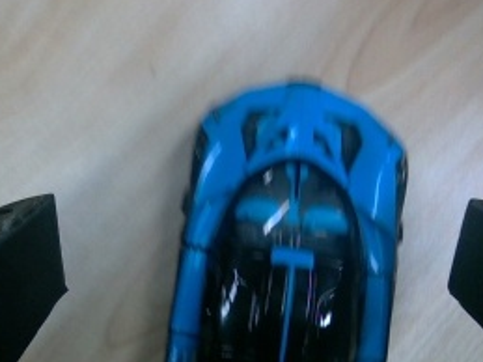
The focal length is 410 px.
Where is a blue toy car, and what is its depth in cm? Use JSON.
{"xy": [293, 200], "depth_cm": 12.3}
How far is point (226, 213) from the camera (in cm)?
12.4
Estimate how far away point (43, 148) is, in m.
0.158
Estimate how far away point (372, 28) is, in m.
0.163
